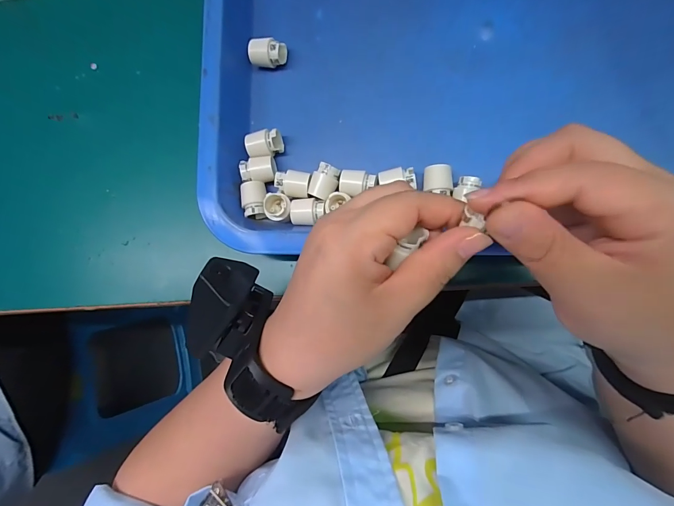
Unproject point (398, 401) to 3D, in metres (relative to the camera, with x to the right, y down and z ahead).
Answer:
(0.051, 0.122, 0.288)

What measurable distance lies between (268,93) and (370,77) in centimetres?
8.8

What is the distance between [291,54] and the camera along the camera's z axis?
0.298 m

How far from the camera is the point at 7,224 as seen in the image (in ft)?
1.412

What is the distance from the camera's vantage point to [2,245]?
42.4 centimetres

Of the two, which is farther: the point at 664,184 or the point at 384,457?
the point at 384,457

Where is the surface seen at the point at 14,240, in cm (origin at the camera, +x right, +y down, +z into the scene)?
(-40.2, -1.6, 43.7)

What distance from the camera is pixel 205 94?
0.885 feet

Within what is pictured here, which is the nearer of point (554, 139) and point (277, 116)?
point (554, 139)

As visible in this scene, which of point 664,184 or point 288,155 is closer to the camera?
point 664,184

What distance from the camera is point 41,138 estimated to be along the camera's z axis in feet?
1.507

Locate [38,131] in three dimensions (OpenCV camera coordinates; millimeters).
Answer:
(-389, -157, 456)

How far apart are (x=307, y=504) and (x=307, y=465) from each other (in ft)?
0.067

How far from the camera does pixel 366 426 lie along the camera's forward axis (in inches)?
8.98

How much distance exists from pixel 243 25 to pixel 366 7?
10.5cm

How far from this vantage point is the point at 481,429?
0.216 meters

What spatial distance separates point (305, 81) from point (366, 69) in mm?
52

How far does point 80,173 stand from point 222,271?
18.23 inches

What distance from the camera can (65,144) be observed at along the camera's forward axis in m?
0.488

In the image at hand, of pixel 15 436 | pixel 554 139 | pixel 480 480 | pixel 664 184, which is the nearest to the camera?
pixel 664 184

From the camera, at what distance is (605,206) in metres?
0.134

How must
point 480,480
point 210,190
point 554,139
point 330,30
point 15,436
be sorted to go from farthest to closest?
point 15,436, point 330,30, point 210,190, point 480,480, point 554,139

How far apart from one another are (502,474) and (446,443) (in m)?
0.032
